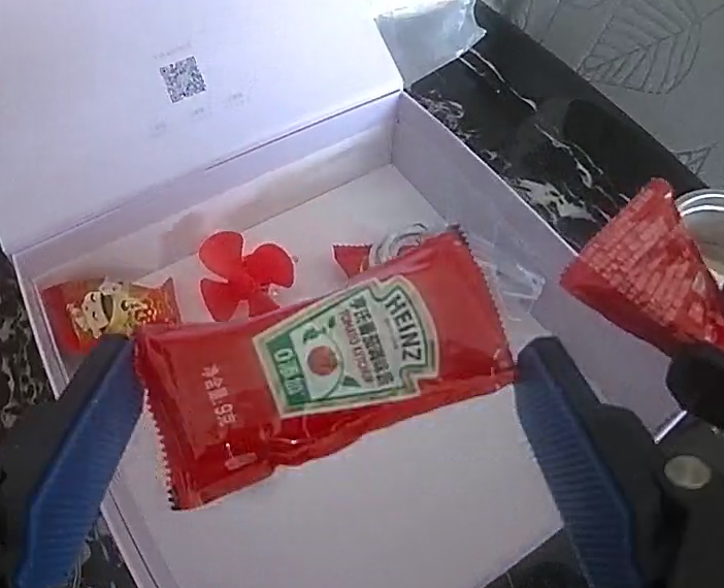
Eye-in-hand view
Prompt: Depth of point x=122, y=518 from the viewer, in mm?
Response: 229

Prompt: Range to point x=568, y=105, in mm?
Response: 419

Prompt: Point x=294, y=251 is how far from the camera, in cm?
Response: 33.7

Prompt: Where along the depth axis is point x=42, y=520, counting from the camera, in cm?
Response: 7.3

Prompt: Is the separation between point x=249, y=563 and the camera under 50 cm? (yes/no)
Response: Yes.

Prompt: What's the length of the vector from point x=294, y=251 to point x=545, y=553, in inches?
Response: 7.9

